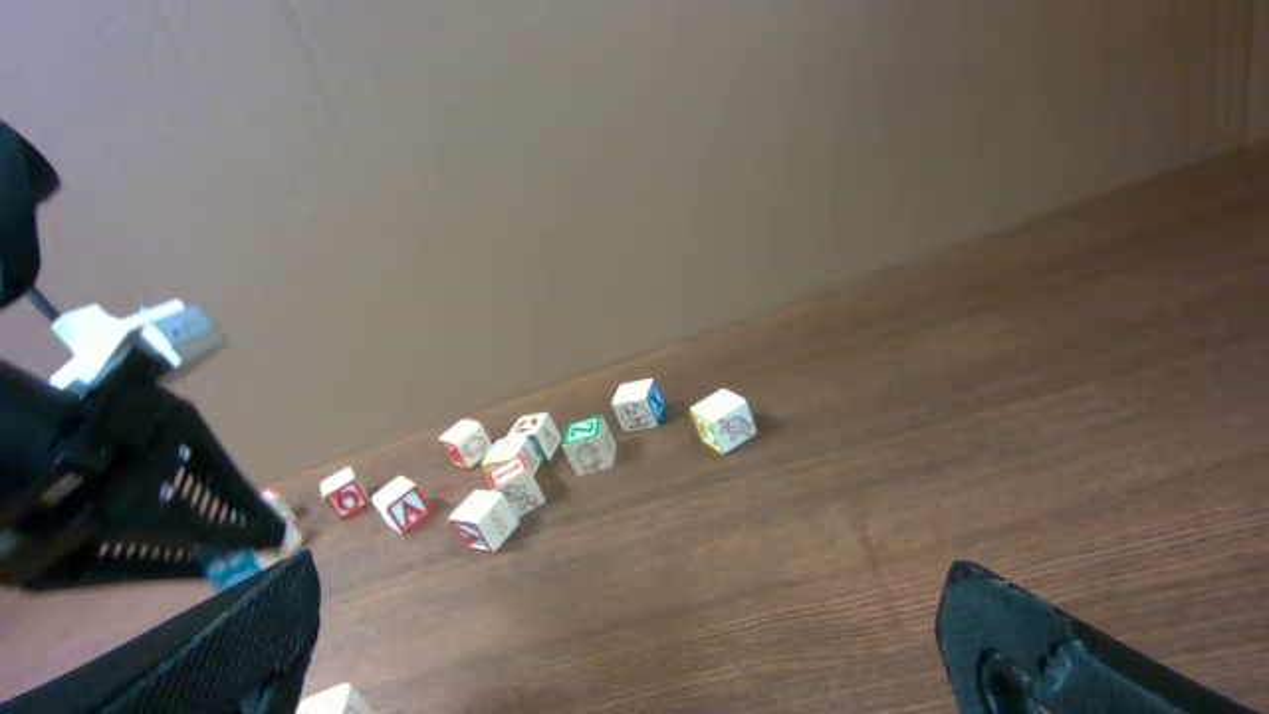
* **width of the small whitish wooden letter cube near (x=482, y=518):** 4.1 cm.
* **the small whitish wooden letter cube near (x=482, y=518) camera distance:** 43.8 cm.
